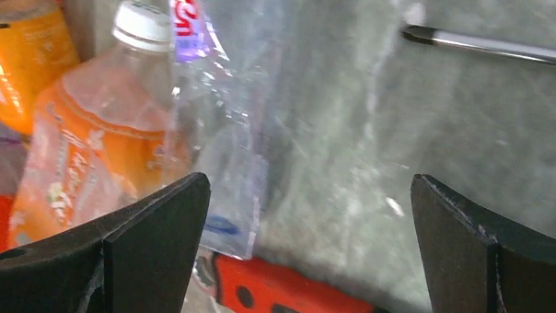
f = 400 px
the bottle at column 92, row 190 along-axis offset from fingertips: 1.6 in
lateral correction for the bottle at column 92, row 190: left
